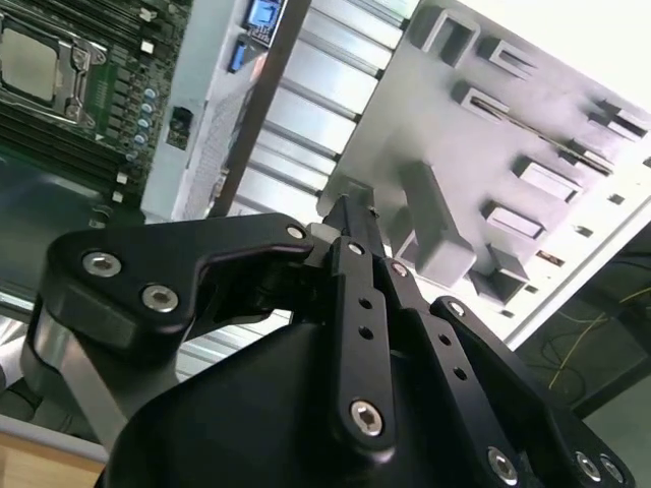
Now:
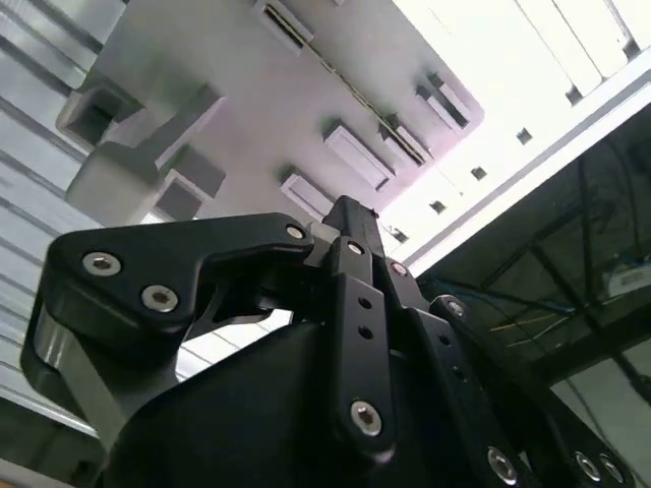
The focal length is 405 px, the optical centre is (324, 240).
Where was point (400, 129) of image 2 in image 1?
[587, 153]
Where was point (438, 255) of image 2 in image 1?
[625, 239]
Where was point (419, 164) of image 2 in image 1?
[606, 174]
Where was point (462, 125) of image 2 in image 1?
[641, 135]
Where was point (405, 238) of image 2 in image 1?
[590, 233]
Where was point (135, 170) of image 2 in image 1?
[463, 245]
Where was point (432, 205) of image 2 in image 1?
[611, 199]
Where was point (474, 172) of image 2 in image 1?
[646, 162]
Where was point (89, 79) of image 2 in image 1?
[333, 180]
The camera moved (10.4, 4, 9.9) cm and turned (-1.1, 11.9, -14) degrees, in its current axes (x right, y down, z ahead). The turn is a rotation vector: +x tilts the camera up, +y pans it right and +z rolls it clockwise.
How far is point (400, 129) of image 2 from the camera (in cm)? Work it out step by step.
Match in image 1: (587, 153)
Lens distortion: small
Corrected for the turn = (587, 153) rotated by (1.1, -11.9, 14) degrees = (494, 204)
Parallax in x = 494 - 400 = 94 px
Pixels from centre = 494 - 324 = 170 px
Depth = (focal length * move right - pixels from centre * move ahead) / parallax = (405 * 10.4 - 170 * 9.9) / 94 = (4212 - 1683) / 94 = 2529 / 94 = 26.9 cm
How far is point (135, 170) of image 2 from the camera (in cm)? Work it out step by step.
Match in image 1: (463, 245)
Lens distortion: small
Corrected for the turn = (463, 245) rotated by (1.1, -11.9, 14) degrees = (371, 259)
Parallax in x = 371 - 135 = 236 px
Pixels from centre = 371 - 324 = 47 px
Depth = (focal length * move right - pixels from centre * move ahead) / parallax = (405 * 10.4 - 47 * 9.9) / 236 = (4212 - 465.3) / 236 = 3746.7 / 236 = 15.9 cm
